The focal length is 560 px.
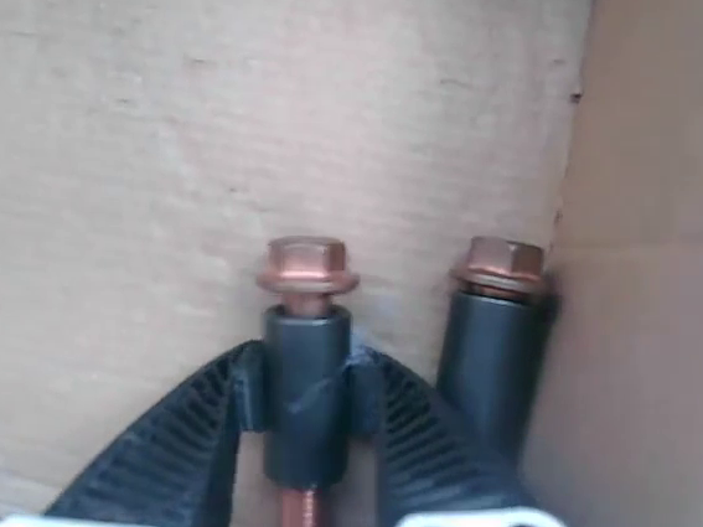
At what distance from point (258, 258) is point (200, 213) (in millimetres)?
19

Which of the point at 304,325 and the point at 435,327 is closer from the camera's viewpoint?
the point at 304,325

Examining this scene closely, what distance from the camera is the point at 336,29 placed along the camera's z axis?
144 millimetres

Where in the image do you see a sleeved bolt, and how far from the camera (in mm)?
(308, 378), 112 mm

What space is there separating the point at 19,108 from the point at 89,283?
0.051 m

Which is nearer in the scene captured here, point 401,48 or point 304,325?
point 304,325

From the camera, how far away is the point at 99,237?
5.87 inches

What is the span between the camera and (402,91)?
0.468ft

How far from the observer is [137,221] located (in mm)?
148

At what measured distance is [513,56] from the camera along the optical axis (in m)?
0.141

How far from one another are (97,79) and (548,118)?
0.388 ft

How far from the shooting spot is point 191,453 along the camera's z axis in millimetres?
88

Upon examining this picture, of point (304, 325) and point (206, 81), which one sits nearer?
point (304, 325)

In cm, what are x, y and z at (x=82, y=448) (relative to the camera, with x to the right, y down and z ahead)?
(-7.1, 4.9, 15.0)

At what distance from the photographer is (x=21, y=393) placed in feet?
0.493

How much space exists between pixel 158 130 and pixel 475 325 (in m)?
0.095

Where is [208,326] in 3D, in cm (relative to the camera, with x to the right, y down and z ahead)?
(-3.7, 1.7, 14.7)

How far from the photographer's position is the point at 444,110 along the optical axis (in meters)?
0.142
